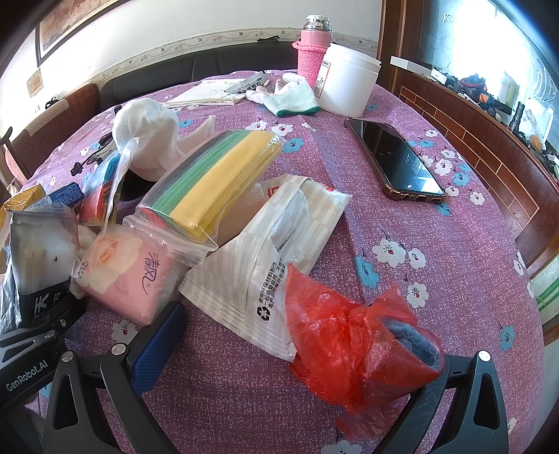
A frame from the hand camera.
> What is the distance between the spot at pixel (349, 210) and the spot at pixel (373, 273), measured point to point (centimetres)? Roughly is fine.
5cm
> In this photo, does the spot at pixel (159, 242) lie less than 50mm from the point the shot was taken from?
no
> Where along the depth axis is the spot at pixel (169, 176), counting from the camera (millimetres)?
109mm
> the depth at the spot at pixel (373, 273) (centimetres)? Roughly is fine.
13cm
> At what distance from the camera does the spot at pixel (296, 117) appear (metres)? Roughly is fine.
0.25m
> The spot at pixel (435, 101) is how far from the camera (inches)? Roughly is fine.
23in
